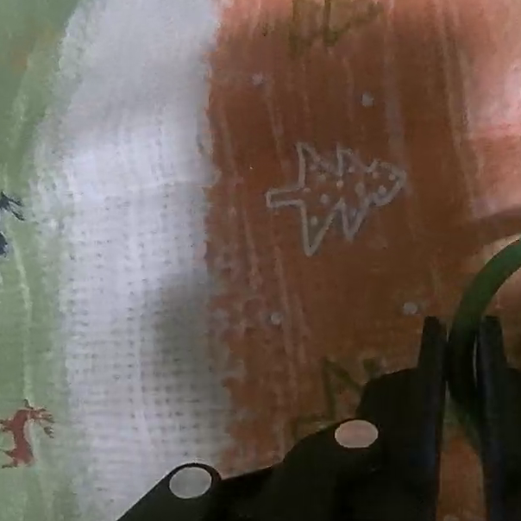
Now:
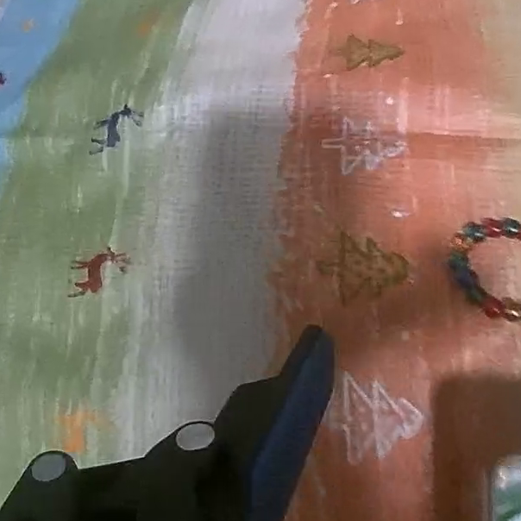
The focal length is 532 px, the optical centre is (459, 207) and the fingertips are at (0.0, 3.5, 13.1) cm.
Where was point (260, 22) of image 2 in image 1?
[164, 10]
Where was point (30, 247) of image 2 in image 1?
out of view
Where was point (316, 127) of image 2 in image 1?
[254, 171]
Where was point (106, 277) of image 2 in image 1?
[33, 443]
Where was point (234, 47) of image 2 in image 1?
[129, 59]
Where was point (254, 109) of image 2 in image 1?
[157, 161]
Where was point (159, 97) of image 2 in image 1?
[32, 170]
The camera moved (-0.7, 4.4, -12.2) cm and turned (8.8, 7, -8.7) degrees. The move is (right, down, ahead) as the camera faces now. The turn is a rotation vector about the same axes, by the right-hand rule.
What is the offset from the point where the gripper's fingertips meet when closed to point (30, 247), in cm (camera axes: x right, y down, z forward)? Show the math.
Same point in image 1: out of view, so can't triangulate
Estimated depth ~ 21.7 cm
Right of the camera ~ -23.2 cm
Down from the camera ~ 2.2 cm
From the fingertips = (right, down, depth) - fingertips = (-23.2, 2.2, 21.7) - (0.0, 3.5, 13.1) = (-23.2, -1.3, 8.6) cm
Would closing now pinch that exact spot? no
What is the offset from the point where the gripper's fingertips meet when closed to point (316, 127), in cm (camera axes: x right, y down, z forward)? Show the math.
Same point in image 1: (254, 171)
Lens distortion: significant, but it mostly cancels in the depth
Corrected for the turn = (254, 171) rotated by (-8.8, -7, 8.7) degrees = (178, 216)
Shift in x = 178 - 316 = -138 px
Pixels from centre = 178 - 459 = -281 px
Depth = (focal length * move right - pixels from centre * move ahead) / shift = (532 * (-0.7) - (-281) * (-12.2)) / (-138) = (-372.4 - 3428.2) / (-138) = -3800.6 / (-138) = 27.5 cm
Right of the camera ~ -7.6 cm
Down from the camera ~ -4.3 cm
From the fingertips = (right, down, depth) - fingertips = (-7.6, -4.3, 27.5) - (0.0, 3.5, 13.1) = (-7.6, -7.8, 14.4) cm
Would closing now pinch that exact spot? no
